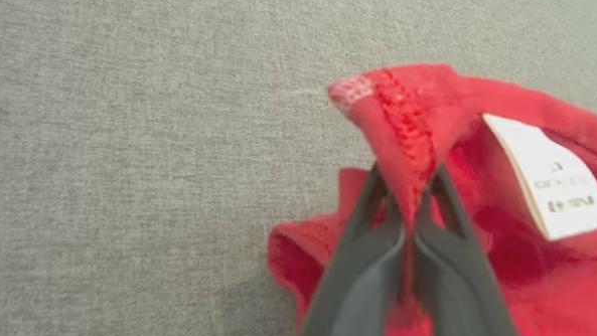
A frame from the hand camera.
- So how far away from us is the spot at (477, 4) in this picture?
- 0.32m
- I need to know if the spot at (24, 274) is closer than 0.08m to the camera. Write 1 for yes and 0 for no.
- 0
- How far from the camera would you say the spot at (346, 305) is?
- 0.07m
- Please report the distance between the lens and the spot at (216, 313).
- 0.15m
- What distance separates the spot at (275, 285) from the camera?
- 0.16m
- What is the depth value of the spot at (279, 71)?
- 0.21m
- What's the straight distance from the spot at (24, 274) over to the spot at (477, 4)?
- 0.30m
